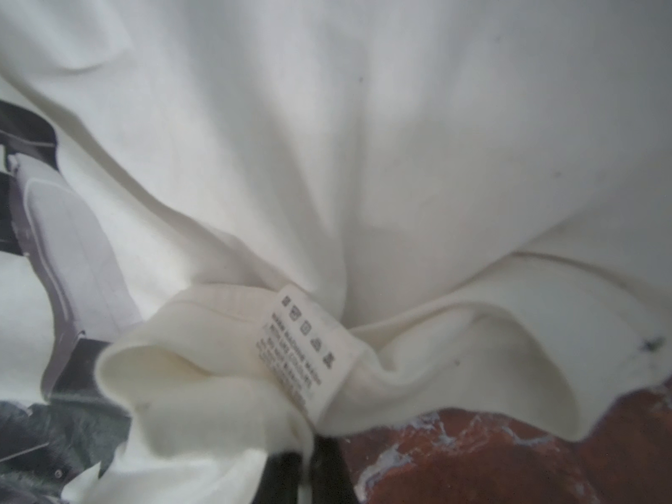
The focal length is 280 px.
**Question:** Between the point at (497, 43) and the point at (137, 195), what's the distance, in cm? Number only.
**Answer:** 11.5

**Question:** Next, the distance between the point at (148, 111) and the point at (253, 75). Report lengths in cm. Number only.
**Answer:** 3.6

**Question:** Depth estimate for the point at (192, 159), please. Report lengths in cm. Number only.
**Answer:** 8.5

**Question:** Depth of the point at (137, 195) from the viewer, in cm? Number only.
**Answer:** 8.8

**Question:** What's the depth to the point at (253, 75), in cm? Number only.
**Answer:** 8.1

**Question:** How far is the point at (18, 303) from the point at (301, 22), in cm? Number only.
**Answer:** 14.2

**Question:** Guess how far the point at (301, 22) is from the lens. Report lengths in cm. Number only.
**Answer:** 7.7

**Question:** The point at (148, 111) — depth, in cm? Number only.
**Answer:** 8.3

